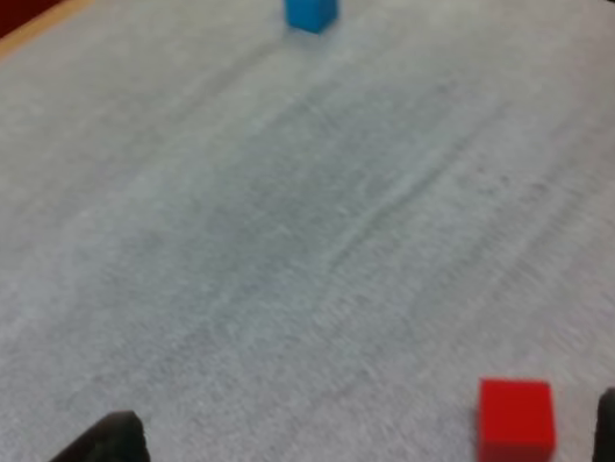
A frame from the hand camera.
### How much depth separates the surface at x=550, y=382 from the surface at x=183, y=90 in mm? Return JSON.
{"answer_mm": 233}

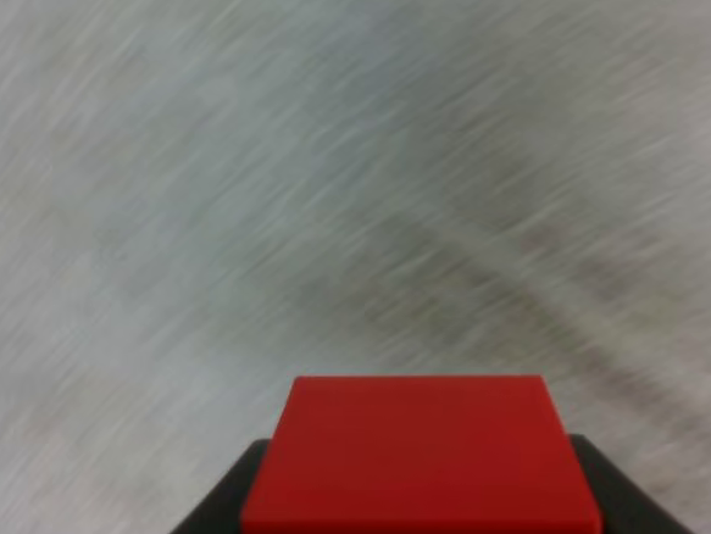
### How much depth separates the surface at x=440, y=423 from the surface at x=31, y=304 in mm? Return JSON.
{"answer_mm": 191}

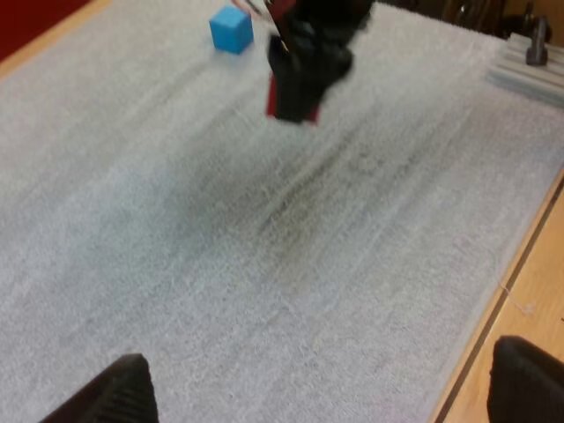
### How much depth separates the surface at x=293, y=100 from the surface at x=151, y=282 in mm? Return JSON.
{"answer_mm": 163}

